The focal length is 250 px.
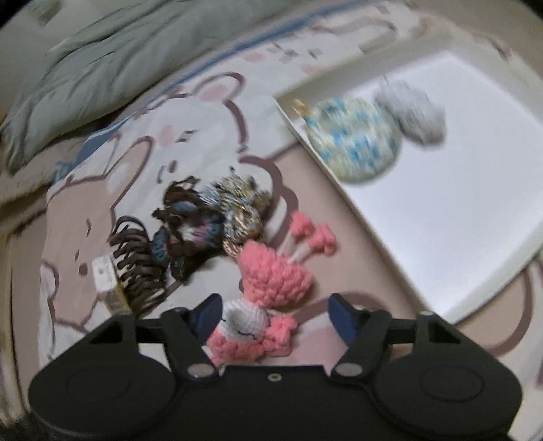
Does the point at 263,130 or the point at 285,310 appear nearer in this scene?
the point at 285,310

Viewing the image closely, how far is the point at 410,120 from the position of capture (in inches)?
8.03

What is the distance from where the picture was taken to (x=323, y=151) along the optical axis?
22.8 cm

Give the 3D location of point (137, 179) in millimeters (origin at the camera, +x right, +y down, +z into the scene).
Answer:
(-221, -89, 351)

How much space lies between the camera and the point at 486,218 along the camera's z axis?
0.571ft

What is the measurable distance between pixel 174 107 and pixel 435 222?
43.0cm

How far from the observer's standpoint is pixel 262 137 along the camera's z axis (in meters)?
0.29

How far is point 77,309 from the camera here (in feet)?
1.00

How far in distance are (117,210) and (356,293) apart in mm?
366

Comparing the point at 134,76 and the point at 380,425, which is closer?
the point at 380,425

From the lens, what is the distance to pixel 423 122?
0.644 ft

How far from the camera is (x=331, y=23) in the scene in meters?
0.35

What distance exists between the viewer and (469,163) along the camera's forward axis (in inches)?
7.69

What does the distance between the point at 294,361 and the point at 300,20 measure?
2.018 feet

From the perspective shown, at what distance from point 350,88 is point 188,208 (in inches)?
9.44

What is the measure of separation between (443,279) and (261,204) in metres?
0.17

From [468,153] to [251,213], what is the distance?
0.23 meters

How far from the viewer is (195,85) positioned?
38.9cm

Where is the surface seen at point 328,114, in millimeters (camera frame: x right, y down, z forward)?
(52, -123, 231)

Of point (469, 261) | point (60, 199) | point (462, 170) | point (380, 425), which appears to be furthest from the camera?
point (60, 199)

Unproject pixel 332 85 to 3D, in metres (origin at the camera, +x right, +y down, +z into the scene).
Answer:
(0.065, -0.179, 0.258)

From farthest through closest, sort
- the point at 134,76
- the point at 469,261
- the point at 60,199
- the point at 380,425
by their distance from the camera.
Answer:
the point at 134,76, the point at 60,199, the point at 469,261, the point at 380,425

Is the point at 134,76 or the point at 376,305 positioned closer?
the point at 376,305
